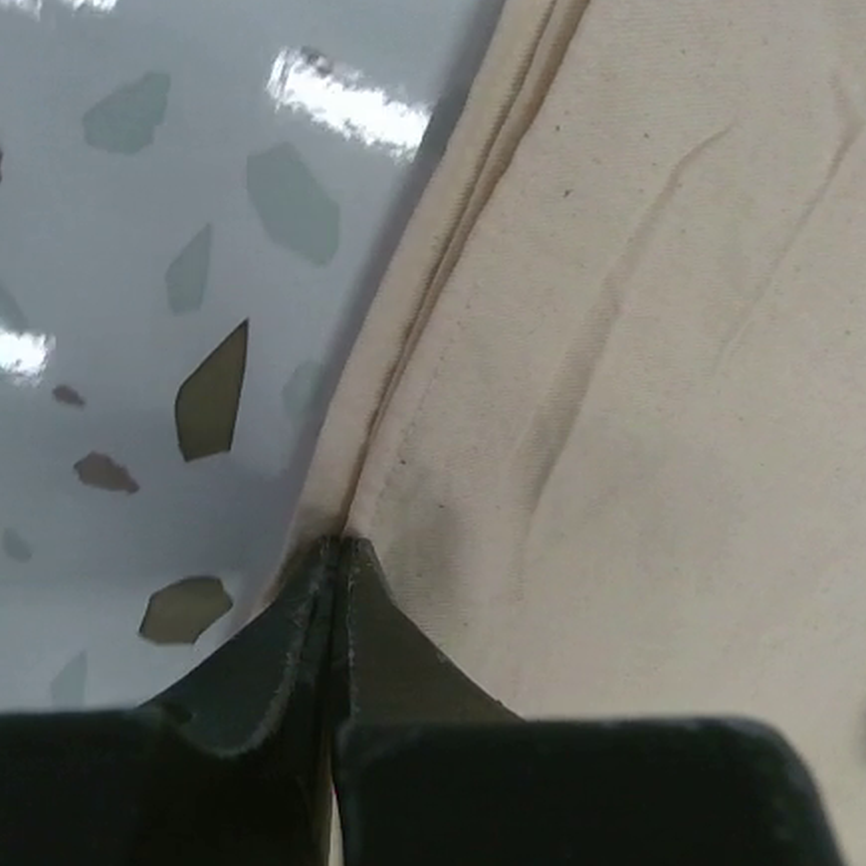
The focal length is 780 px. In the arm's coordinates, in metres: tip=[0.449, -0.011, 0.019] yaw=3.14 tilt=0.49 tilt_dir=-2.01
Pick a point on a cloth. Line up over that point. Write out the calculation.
Cloth: at (667, 431)
Where the gripper would land: (341, 538)
Gap right in the image ~ 0.067 m
Gap up in the image ~ 0.017 m
Image right, in the arm's axes = (cos(yaw), sin(yaw)) = (cos(3.14), sin(3.14)) = (-1.000, 0.002)
Image up, in the arm's axes = (-sin(yaw), cos(yaw)) = (-0.002, -1.000)
Move = gap right * image right + gap up * image up = 0.067 * (-1.000, 0.002) + 0.017 * (-0.002, -1.000) = (-0.067, -0.017) m
Goal = tip + move = (0.449, -0.011) + (-0.067, -0.017) = (0.382, -0.028) m
Length of the move = sqrt((-0.067)**2 + (-0.017)**2) = 0.069 m
Lined up before moving (within 0.02 m)? 0.069 >= 0.02, so no
